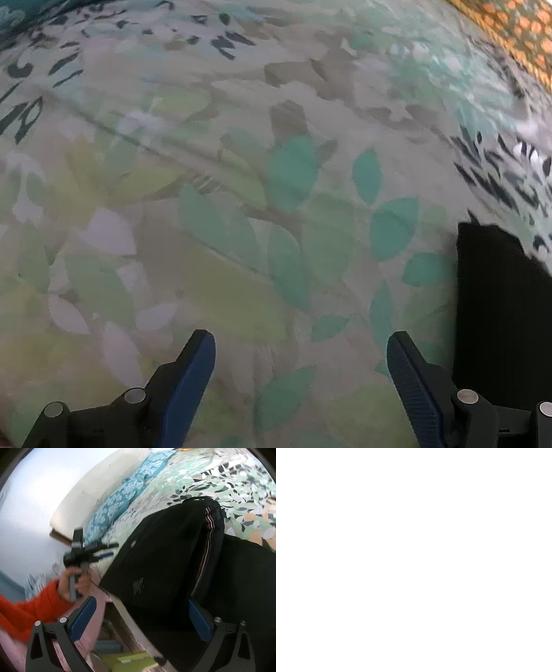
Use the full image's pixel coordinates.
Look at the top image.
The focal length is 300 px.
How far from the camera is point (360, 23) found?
0.347m

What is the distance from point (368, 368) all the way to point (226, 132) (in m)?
0.170

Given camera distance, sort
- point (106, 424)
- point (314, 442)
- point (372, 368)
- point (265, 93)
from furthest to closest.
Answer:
point (265, 93)
point (372, 368)
point (314, 442)
point (106, 424)

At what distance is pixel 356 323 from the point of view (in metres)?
0.154

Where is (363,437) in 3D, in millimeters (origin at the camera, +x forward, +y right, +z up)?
(123, 44, -109)

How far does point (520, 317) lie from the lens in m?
0.133

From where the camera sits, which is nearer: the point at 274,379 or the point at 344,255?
the point at 274,379

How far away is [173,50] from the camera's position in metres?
0.230

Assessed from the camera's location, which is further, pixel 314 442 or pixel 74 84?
pixel 74 84

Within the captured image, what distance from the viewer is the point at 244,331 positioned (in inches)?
5.51

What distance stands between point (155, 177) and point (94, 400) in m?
0.125

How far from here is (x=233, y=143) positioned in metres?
0.193

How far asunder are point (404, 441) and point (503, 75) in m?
0.719

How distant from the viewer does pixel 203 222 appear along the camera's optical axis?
162 millimetres

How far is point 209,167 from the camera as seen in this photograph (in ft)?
0.590

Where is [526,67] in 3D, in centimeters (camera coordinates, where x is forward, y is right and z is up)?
(62.6, 78.7, 54.5)

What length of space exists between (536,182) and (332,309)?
0.377 meters

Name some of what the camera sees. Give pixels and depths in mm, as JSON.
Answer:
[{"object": "pale quilted bedspread", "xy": [215, 206], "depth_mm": 168}]
